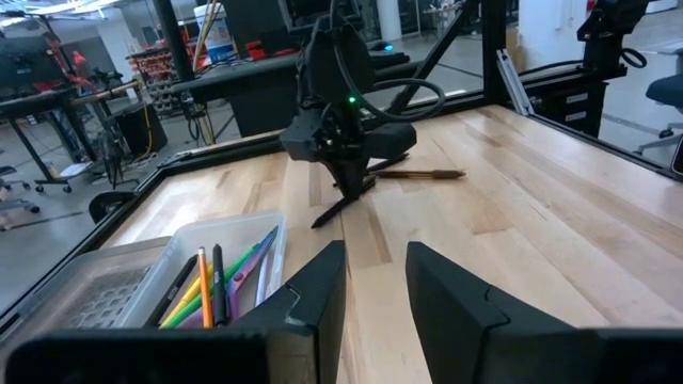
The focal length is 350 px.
* **sideways alignment to the brown pencil @ x=418, y=173 (cm; use signs: + is right):** 10
* **tool tip to the brown pencil @ x=418, y=173 along axis (cm):** 39
